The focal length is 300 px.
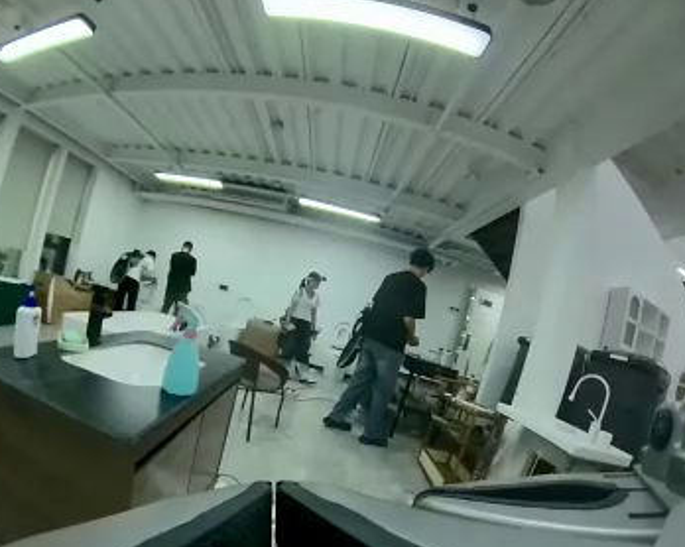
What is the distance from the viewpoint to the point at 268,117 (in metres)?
3.023

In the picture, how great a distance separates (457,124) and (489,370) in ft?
7.186

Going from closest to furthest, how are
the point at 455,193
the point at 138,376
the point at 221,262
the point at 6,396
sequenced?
1. the point at 6,396
2. the point at 138,376
3. the point at 455,193
4. the point at 221,262

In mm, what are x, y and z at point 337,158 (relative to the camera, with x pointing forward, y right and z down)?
(3672, -29, -1406)

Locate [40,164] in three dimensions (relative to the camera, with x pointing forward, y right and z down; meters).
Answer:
(2.854, -4.036, -1.831)

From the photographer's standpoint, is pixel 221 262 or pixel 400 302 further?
pixel 221 262

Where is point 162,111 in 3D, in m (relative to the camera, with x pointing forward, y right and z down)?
(2.985, -1.970, -2.022)

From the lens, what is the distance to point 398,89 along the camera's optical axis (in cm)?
235.3

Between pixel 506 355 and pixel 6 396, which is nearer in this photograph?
pixel 6 396

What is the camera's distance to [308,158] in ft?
12.513

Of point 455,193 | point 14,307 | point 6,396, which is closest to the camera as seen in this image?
point 6,396

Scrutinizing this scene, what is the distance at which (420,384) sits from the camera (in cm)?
330.8

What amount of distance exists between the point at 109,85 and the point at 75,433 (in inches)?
139.06

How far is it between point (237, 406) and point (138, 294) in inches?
113.20

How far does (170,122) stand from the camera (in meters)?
3.252

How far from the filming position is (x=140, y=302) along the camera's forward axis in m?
3.933

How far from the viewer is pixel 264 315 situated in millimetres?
4542

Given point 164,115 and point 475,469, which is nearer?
point 475,469

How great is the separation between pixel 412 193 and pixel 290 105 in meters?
2.007

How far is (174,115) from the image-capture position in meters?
3.065

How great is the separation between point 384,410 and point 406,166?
264.7 centimetres

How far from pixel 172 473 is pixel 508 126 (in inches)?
123.09

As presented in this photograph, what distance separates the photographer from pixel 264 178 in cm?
447.7
